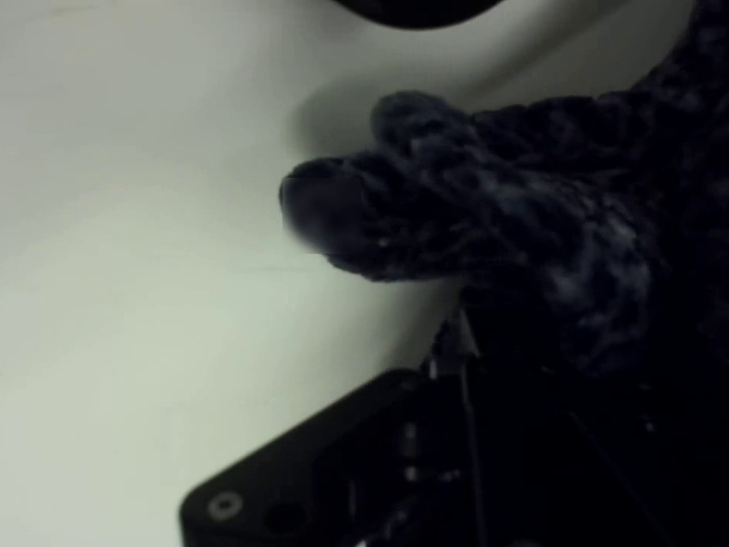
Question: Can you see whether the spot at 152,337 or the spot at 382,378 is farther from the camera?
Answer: spot at 152,337

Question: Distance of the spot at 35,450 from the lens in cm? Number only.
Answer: 25

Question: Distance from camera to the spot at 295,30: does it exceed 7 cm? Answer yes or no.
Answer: Yes

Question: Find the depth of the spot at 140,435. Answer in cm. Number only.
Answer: 25

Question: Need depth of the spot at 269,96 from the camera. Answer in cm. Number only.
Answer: 17

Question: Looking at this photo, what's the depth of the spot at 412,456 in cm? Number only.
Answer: 12

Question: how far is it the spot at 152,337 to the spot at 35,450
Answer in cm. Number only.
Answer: 9

